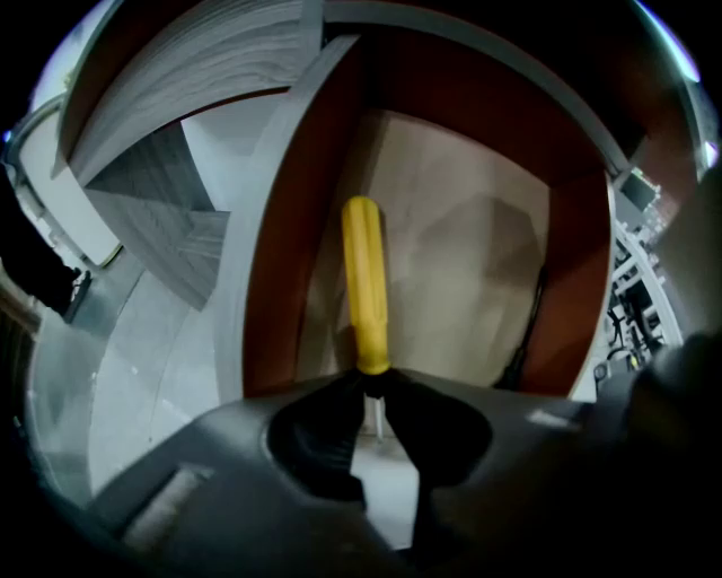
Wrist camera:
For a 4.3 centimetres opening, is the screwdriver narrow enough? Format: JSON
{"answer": true}
